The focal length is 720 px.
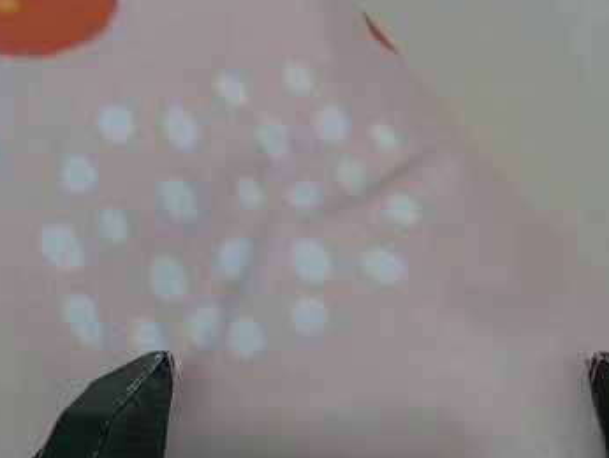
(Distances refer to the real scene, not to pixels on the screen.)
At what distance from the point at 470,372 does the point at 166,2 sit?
80 millimetres

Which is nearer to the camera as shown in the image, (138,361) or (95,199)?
(138,361)

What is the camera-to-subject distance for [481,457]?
0.326 ft

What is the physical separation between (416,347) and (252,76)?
0.052 m

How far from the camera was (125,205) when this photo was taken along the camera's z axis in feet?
0.436

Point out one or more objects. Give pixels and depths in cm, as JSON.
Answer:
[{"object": "pillow cloth", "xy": [289, 277], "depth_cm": 11.1}]

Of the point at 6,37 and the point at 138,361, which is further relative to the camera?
the point at 6,37

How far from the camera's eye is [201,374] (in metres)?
0.105

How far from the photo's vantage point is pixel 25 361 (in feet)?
0.336

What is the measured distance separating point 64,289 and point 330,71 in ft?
0.185

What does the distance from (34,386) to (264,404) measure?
0.111 ft

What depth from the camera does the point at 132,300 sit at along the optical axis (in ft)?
0.360

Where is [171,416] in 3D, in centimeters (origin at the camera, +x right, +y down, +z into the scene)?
(-1.8, 2.6, 9.8)

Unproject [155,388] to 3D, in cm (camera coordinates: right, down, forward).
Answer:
(-2.0, 2.1, 9.3)

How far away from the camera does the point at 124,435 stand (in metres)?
0.083

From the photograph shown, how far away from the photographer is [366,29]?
0.137m

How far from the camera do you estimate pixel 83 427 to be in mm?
79
